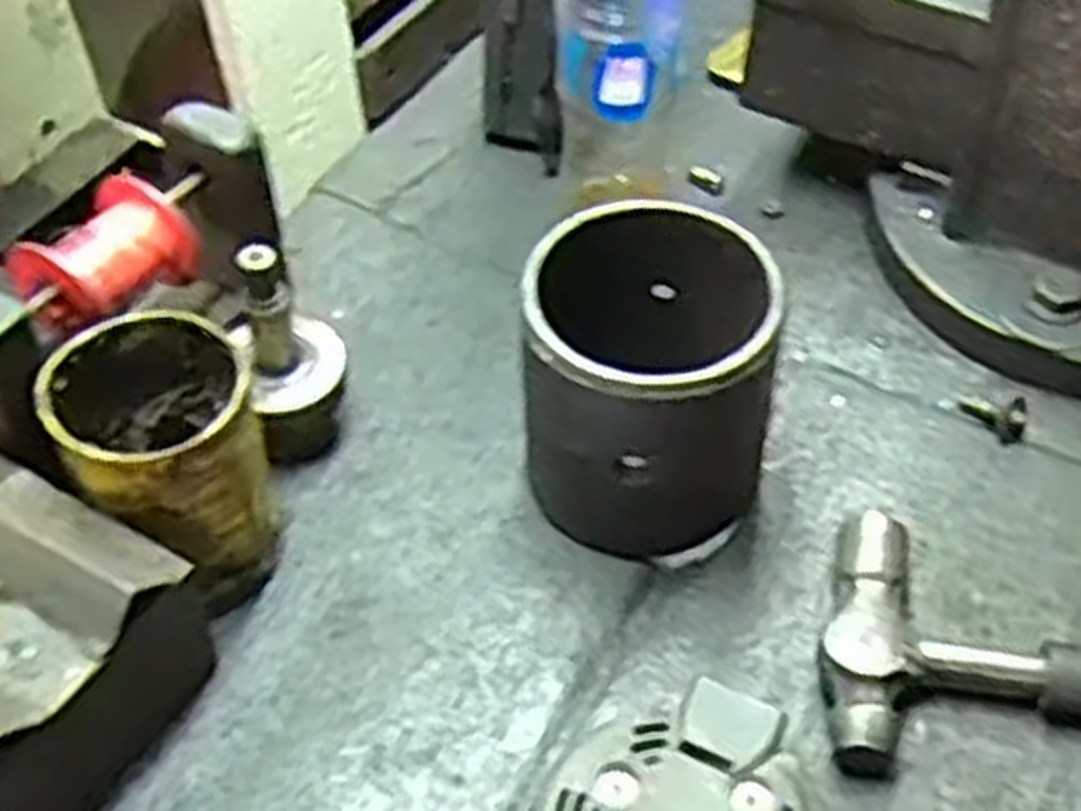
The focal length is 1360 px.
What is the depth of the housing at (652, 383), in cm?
60.6
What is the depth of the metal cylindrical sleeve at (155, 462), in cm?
56.5
